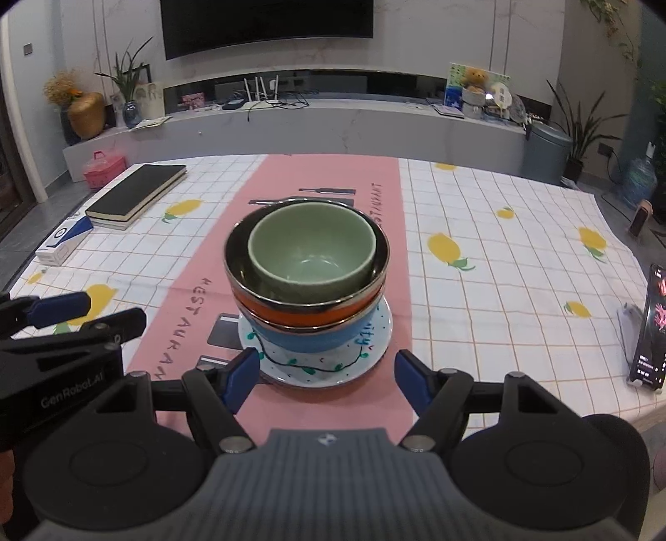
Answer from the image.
Question: In terms of distance to the camera, which is greater: the white patterned plate at column 329, row 362 or the orange bowl at column 308, row 310?
Answer: white patterned plate

Question: The point at column 419, row 219 is how far from the camera in millimeters? Roughly is fine. Leave out the unit.
Answer: 471

Question: What's the camera depth reading for the tabletop at column 500, row 291 in millimeters? Roughly is fine. Leave out the unit.
Answer: 356

Question: What is the depth separation between the blue bowl at column 304, row 339 and the green bowl at column 310, row 254, the farther of the two in millimeters? Roughly is fine. Leave out the unit.
Answer: 52

Question: Can you estimate how far the orange bowl at column 308, row 310 is from the blue bowl at column 304, row 339 in millimeters? Roughly is fine. Leave out the unit.
Answer: 33

Question: What's the camera depth reading for the point at column 299, row 474 in millimeters? Roughly is fine. Leave out the unit.
Answer: 47

Question: Give me the depth of the point at column 380, row 269. Give it in millimeters. Roughly is fine. Leave out the unit.
Answer: 218

Question: Is the point at column 81, row 182 nearer to the camera than the point at column 111, row 434, or the other way round?
Answer: point at column 111, row 434

